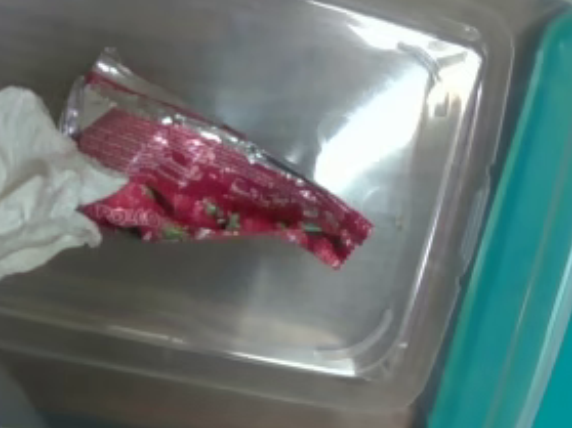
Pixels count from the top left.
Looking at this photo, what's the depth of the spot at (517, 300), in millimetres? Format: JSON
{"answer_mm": 221}
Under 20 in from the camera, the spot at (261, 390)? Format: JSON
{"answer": true}
